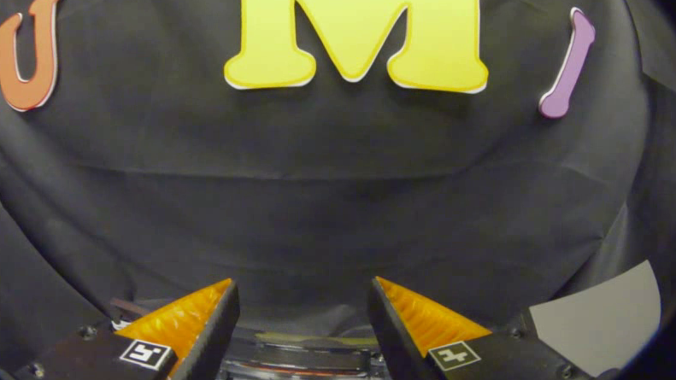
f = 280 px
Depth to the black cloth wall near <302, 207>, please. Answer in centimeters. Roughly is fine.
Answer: I'd say 48 cm.
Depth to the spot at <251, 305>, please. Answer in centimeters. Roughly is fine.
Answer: I'd say 70 cm.
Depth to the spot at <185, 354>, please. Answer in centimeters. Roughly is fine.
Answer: I'd say 7 cm.
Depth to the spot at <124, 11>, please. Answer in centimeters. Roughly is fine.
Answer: I'd say 21 cm.
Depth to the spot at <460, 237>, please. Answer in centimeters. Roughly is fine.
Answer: I'd say 57 cm.
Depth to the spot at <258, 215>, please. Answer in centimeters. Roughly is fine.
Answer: I'd say 48 cm.
